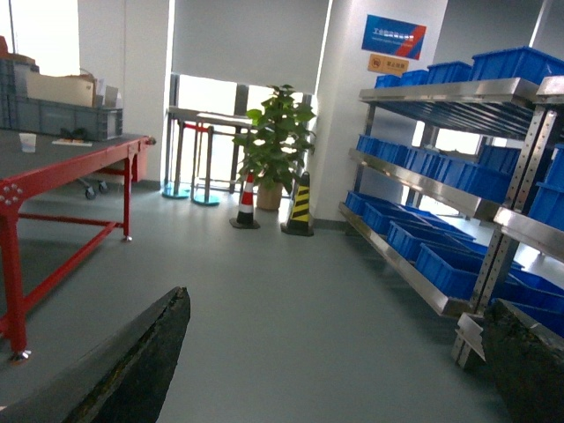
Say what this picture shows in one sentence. The picture shows an indoor workspace with a red-framed table on the left, a metal rack of blue bins on the right, and a potted plant and traffic cones at the back.
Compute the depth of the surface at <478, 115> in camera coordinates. 2.26 m.
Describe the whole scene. This is an indoor workspace with a smooth grey floor and white pillars. A red-framed table with boxes on it stands on the left, and a metal rack filled with blue bins stands on the right. At the back, a leafy potted plant stands near two striped traffic cones, with bright windows behind.
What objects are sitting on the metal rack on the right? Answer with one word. Bins
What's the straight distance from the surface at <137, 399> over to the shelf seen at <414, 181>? 2.37 m.
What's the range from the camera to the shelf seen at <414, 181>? 2.27 m.
